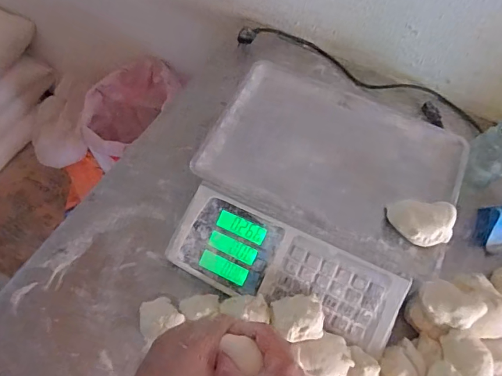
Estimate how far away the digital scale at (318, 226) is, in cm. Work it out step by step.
Opposite edges: (193, 155), (443, 261)
Actual size ≈ 40.3 cm
Size in pixels = √((443 − 193)² + (261 − 155)²) = 272 px
Focal length ≈ 400 px
Distance = focal length × actual size ÷ size in pixels = 400 × 40.3 ÷ 272 = 59.3 cm
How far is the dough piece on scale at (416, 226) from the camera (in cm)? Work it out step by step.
Opposite edges: (385, 214), (456, 219)
Actual size ≈ 9.0 cm
Size in pixels = √((456 − 385)² + (219 − 214)²) = 71 px
Distance = focal length × actual size ÷ size in pixels = 400 × 9.0 ÷ 71 = 50.7 cm
